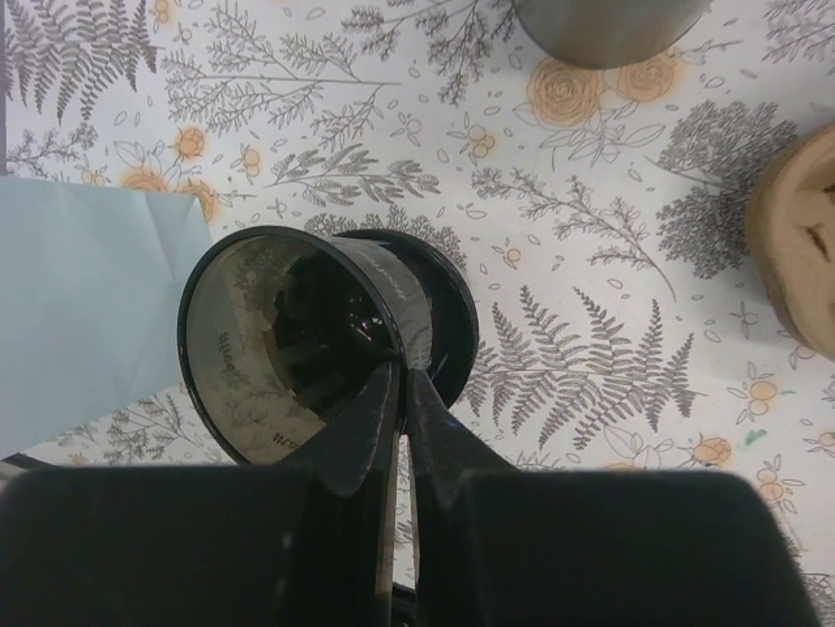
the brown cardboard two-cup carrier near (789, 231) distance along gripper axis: 8.0 cm.
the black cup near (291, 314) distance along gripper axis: 6.9 cm.
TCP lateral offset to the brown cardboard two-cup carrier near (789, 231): Right: 15.9 cm.
